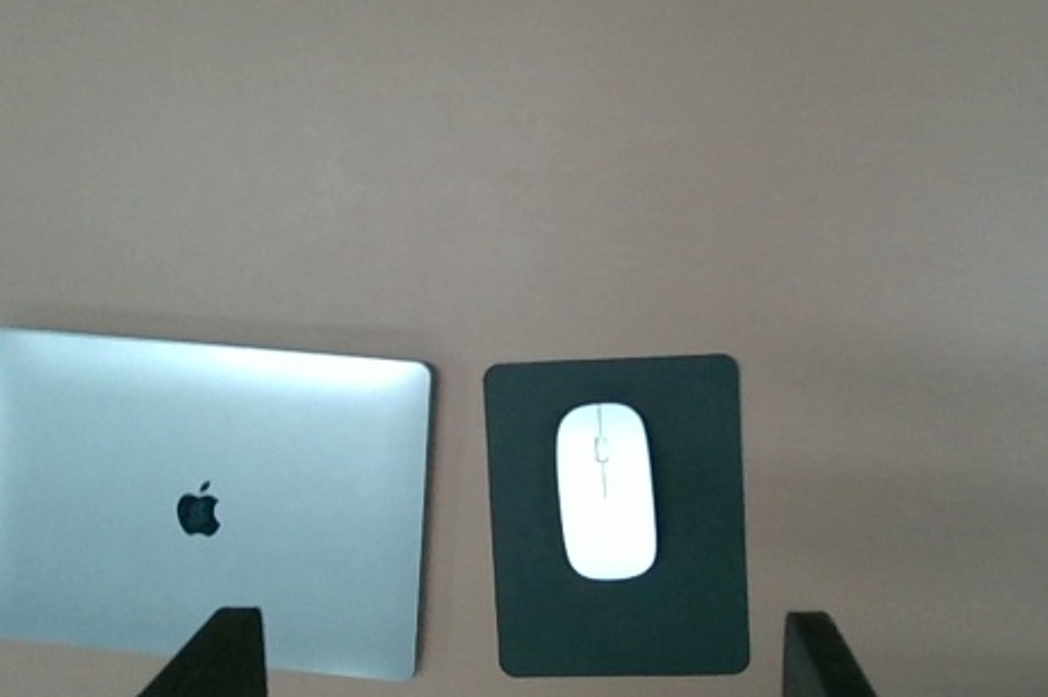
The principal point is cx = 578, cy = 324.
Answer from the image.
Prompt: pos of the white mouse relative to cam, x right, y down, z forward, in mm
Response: (16, 92, 549)

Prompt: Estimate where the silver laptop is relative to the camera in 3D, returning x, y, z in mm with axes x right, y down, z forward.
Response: (-268, 103, 583)

